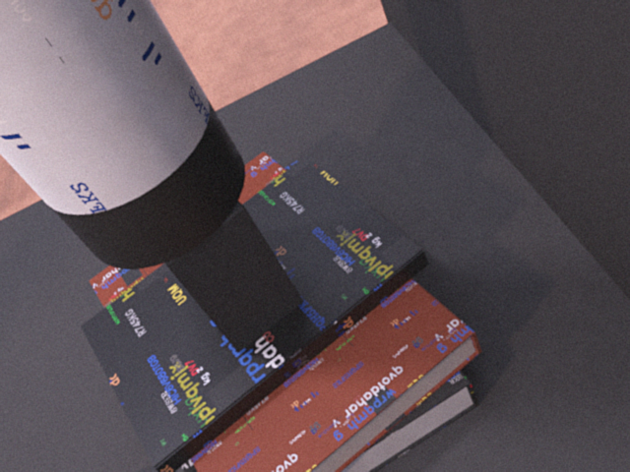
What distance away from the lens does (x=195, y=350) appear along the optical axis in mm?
392

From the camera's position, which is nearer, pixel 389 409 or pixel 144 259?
pixel 144 259

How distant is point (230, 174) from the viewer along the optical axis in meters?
0.33

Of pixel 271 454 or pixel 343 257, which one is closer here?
pixel 271 454

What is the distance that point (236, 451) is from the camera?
0.36m

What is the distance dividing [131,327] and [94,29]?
0.21m

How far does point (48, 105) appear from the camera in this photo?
0.26 m

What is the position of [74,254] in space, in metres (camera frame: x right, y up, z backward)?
(-0.198, -0.015, -0.581)

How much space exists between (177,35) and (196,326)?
213.9cm

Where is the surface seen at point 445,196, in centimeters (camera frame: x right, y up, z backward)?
(8.9, 2.7, -48.0)

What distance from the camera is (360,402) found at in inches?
13.79

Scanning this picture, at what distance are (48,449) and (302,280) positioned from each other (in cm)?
21.0

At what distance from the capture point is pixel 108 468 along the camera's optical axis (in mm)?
433

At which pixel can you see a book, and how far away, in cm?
(196, 363), 38.6 cm

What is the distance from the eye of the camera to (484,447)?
1.183ft

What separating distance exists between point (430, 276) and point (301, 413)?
0.431ft

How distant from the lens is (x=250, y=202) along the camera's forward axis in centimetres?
45.6

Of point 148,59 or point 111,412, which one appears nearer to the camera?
point 148,59
